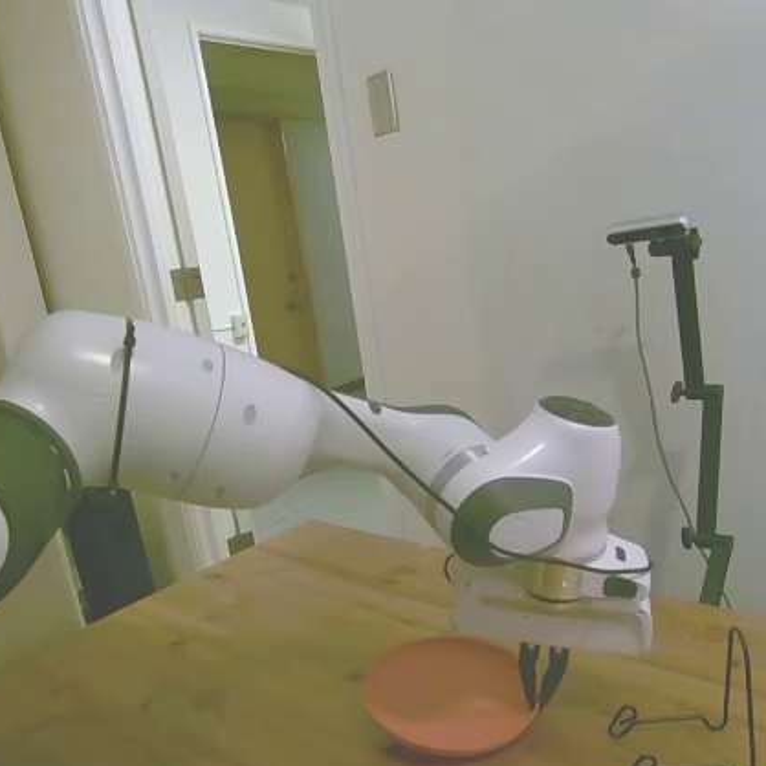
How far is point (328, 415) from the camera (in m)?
0.586
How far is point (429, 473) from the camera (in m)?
0.617
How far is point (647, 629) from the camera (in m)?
0.678
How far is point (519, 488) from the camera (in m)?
0.572
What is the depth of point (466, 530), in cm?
57.2
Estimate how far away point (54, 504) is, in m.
0.375
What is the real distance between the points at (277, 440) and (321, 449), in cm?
14.5
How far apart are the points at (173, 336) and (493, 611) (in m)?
0.417
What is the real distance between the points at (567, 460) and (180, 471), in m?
0.309
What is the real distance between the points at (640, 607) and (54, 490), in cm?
50.8
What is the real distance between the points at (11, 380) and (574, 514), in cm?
43.1
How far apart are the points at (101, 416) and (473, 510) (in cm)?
28.2
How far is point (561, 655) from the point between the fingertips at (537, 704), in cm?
8.4
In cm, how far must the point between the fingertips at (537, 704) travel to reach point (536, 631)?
11.5
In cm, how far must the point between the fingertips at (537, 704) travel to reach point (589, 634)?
12.5
